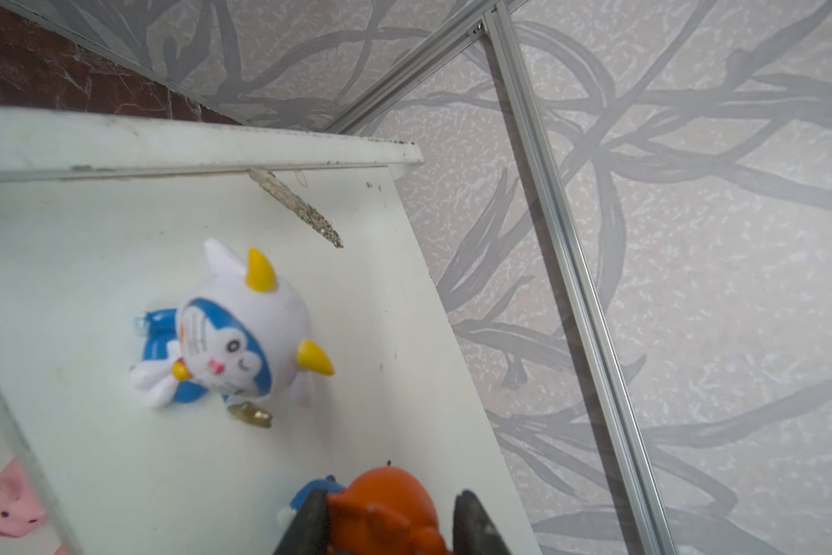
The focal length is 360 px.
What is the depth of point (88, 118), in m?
0.07
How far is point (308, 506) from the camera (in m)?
0.09
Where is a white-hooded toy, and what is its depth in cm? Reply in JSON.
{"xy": [233, 344], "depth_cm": 7.3}
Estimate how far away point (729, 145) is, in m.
0.40
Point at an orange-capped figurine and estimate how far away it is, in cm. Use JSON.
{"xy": [387, 545], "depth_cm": 8.3}
